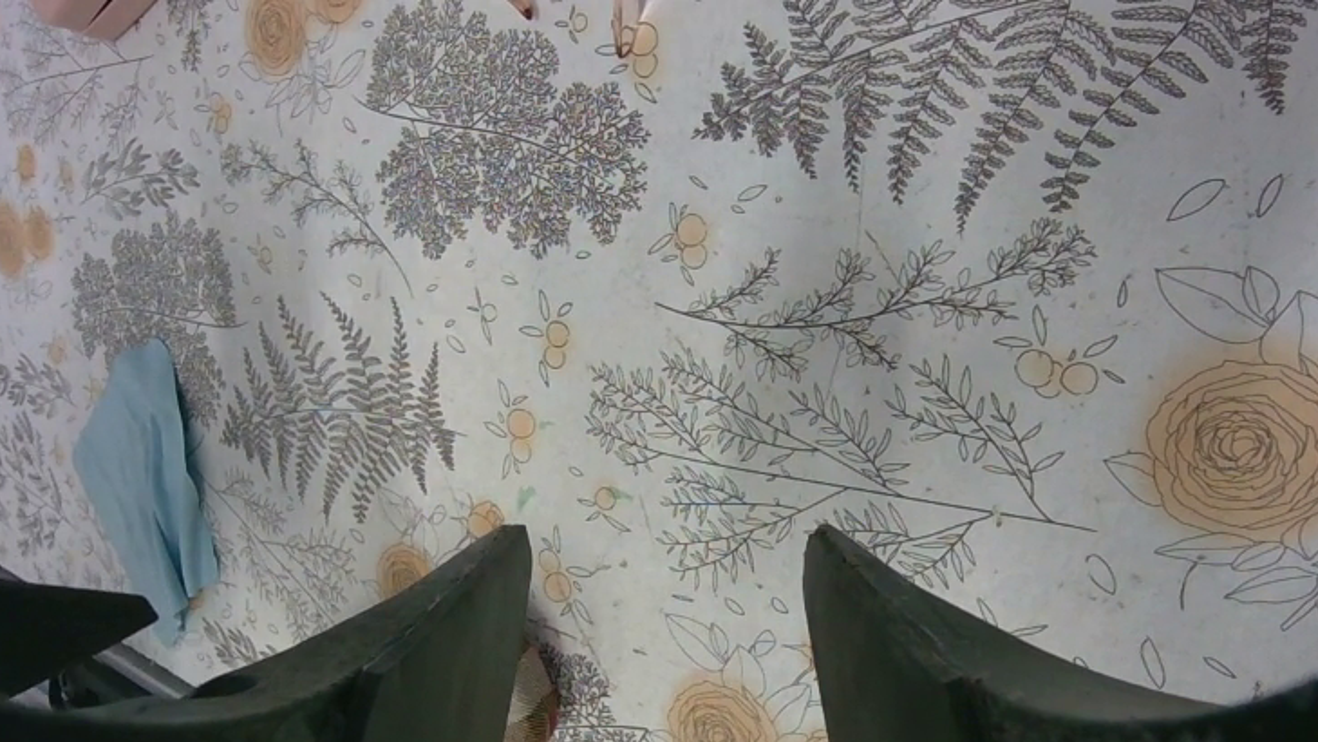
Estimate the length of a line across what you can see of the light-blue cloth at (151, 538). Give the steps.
True span ≈ 15.4 cm
Opposite edges: (112, 364), (174, 641)
Span in the image = √((174 − 112)² + (641 − 364)²) = 284 px
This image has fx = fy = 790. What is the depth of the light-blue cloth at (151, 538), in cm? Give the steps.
Depth = focal length × true span / span in the image = 790 × 15.4 / 284 = 42.8 cm
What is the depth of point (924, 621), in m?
0.095
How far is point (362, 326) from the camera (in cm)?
31.7
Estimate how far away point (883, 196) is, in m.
0.208
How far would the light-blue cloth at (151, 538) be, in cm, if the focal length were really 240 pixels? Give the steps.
Depth = focal length × true span / span in the image = 240 × 15.4 / 284 = 13.0 cm
